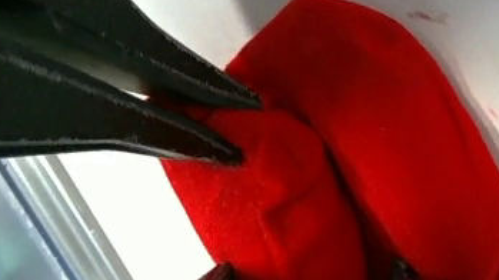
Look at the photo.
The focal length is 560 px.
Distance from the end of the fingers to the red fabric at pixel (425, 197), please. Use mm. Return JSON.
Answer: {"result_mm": 46}
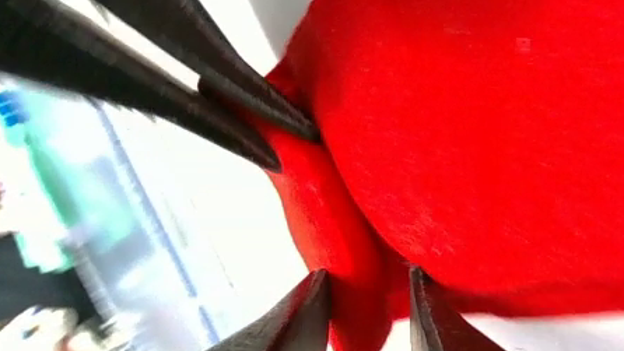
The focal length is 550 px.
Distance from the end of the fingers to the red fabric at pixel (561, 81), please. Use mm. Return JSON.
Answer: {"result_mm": 77}
